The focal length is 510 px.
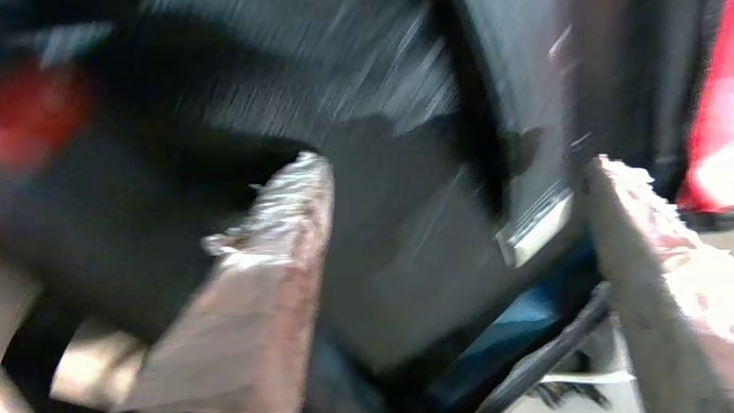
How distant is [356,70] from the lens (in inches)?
5.32

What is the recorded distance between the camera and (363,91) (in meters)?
0.140

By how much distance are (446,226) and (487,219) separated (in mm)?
20

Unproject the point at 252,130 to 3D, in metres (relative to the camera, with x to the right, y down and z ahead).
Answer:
(-0.027, -0.018, 0.126)

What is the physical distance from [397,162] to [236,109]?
5.5 cm

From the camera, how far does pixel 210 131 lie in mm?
120

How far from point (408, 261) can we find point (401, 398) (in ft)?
0.237

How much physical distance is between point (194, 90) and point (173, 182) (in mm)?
22

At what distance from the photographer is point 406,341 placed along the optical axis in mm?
204

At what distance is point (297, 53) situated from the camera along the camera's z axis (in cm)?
12.4

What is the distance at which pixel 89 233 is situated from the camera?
0.380 ft

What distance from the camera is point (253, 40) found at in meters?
0.116

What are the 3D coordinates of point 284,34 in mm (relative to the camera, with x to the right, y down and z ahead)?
(-19, -40, 120)

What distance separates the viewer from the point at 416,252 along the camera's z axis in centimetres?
18.2

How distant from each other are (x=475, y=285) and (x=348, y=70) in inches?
4.45

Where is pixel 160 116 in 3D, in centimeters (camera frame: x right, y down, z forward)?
(-4.3, -1.9, 11.2)

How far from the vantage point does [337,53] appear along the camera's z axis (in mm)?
130
